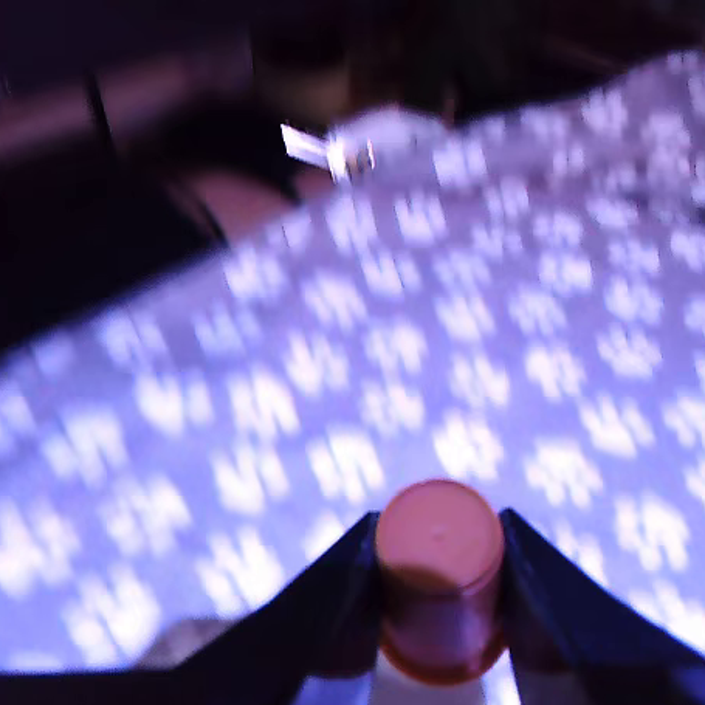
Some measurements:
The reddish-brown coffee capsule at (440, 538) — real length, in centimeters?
3.4 centimetres
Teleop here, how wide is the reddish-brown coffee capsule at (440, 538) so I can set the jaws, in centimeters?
1.8 centimetres
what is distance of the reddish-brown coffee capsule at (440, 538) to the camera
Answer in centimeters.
10.6 centimetres
